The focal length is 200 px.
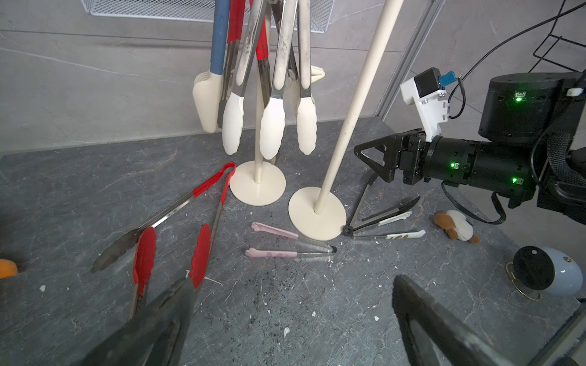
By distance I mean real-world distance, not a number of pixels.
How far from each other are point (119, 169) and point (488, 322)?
0.823 meters

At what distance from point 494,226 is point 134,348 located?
0.771m

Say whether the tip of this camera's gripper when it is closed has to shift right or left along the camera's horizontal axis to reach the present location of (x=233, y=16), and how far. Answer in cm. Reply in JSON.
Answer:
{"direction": "left", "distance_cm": 7.6}

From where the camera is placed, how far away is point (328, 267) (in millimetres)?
407

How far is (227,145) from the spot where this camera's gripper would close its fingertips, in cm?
26.0

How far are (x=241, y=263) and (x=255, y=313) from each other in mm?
82

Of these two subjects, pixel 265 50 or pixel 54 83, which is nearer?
pixel 265 50

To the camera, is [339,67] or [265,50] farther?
[339,67]

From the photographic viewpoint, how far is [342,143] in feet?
1.185

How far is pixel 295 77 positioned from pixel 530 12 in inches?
24.01

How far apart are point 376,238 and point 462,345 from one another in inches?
17.37

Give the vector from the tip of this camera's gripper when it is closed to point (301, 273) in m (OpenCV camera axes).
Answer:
(0.017, 0.125, 0.296)

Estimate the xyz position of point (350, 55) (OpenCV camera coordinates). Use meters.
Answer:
(0.188, -0.360, 0.662)

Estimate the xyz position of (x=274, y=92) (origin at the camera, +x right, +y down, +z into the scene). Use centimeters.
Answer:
(-2.5, -10.6, 28.0)

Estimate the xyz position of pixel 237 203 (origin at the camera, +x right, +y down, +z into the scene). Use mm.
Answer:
(-125, 62, 469)

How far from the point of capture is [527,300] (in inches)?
16.77

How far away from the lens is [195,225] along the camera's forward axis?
419mm

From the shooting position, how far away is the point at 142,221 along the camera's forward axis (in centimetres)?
40.7

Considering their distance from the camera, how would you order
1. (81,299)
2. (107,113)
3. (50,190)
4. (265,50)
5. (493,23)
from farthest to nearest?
1. (493,23)
2. (107,113)
3. (50,190)
4. (81,299)
5. (265,50)

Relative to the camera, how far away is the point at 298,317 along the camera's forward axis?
342 mm

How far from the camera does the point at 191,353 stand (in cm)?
29.3

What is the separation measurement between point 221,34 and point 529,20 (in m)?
0.704

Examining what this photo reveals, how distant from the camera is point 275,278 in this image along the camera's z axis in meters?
0.377

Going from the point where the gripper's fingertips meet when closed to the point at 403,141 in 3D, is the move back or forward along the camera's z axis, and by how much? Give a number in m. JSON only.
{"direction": "forward", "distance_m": 0.194}

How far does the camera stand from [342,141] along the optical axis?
0.358 meters

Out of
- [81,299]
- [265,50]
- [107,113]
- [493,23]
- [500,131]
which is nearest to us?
[500,131]

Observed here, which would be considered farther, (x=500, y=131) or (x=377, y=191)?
(x=377, y=191)
